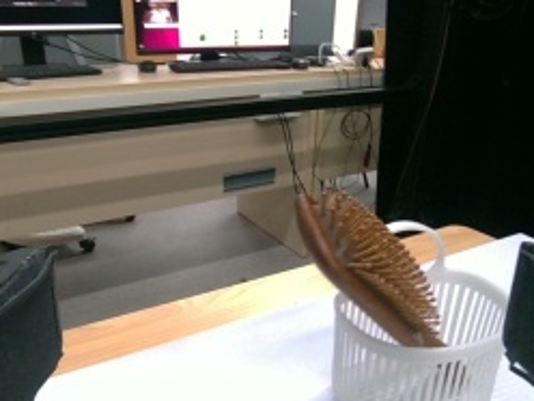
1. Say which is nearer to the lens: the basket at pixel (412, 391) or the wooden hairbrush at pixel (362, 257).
wooden hairbrush
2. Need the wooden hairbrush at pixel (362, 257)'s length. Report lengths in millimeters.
129
